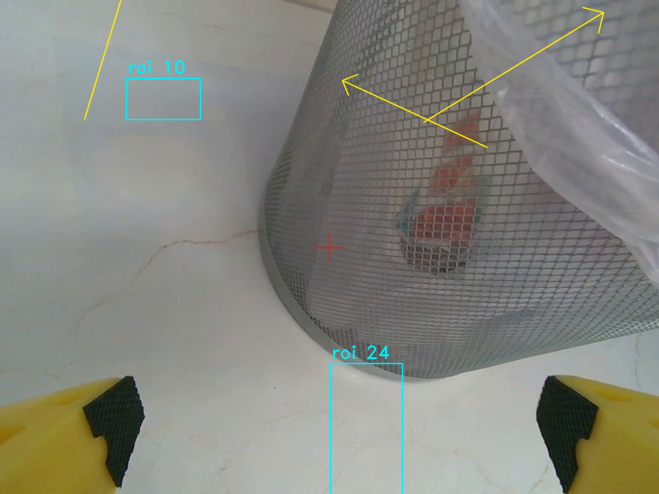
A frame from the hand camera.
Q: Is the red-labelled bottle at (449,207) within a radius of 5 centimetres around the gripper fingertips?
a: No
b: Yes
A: a
